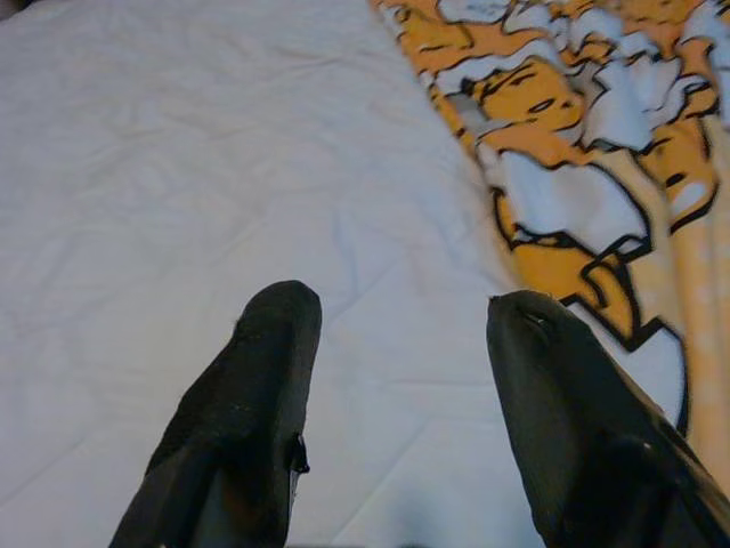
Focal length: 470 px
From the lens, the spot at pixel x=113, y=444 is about 27 cm away.
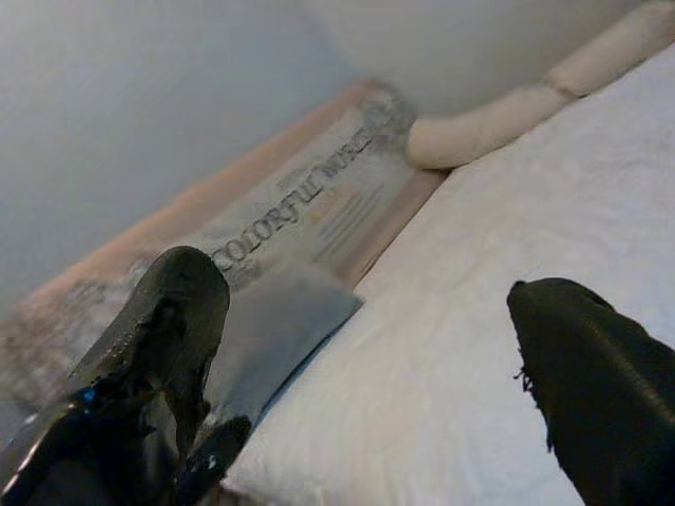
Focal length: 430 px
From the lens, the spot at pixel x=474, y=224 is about 92 cm away.
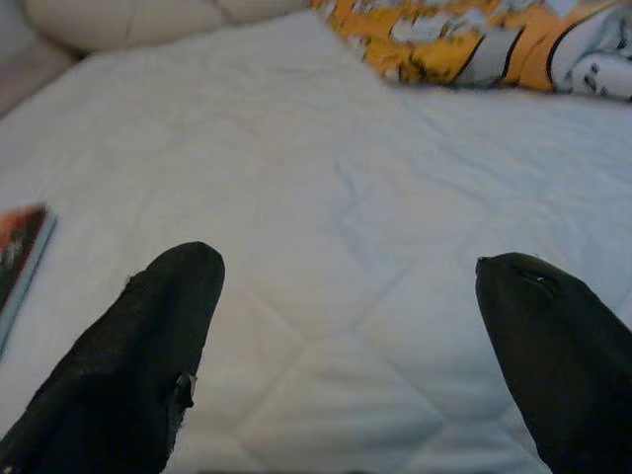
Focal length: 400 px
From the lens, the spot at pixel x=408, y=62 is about 57 cm away.
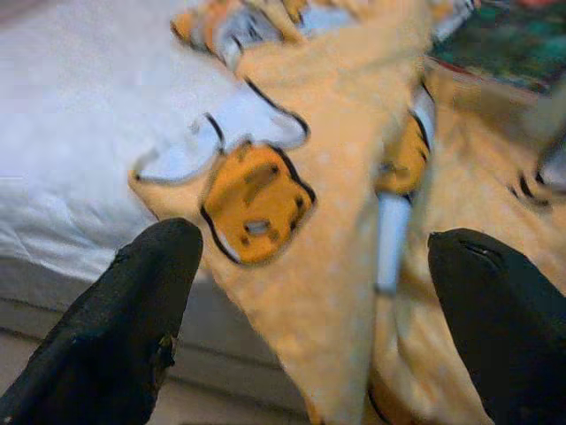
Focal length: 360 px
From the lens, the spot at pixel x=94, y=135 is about 55 cm away.
